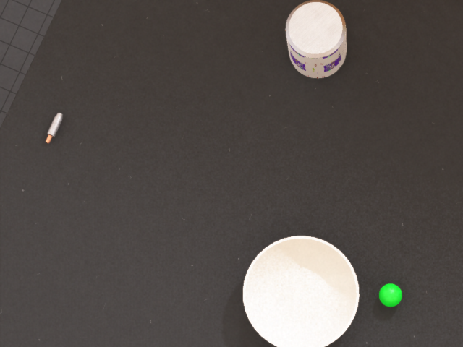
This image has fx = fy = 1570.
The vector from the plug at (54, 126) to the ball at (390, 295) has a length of 1.6 feet.
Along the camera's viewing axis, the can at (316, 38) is 6.3 feet out.
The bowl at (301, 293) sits 6.5 feet from the camera.
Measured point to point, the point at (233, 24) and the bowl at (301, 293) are 1.2 feet apart.
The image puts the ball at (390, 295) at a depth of 6.4 feet.
